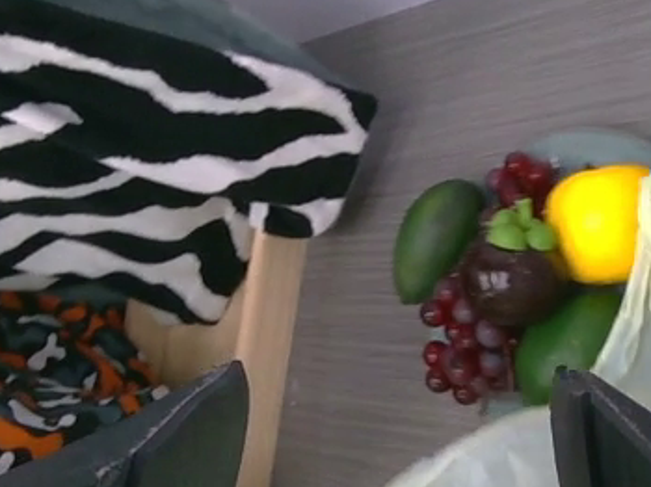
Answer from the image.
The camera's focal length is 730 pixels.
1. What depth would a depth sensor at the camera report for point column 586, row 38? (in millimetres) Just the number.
541
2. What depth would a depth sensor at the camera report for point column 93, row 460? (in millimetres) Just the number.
93
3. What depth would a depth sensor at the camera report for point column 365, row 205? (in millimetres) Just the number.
681
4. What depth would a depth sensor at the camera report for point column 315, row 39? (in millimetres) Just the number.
800
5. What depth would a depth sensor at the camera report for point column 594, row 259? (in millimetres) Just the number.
415
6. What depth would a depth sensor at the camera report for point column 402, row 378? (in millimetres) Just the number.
597
